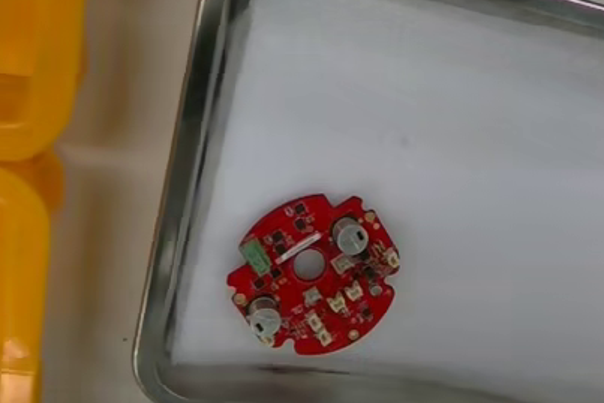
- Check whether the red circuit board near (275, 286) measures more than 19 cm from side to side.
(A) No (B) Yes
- A
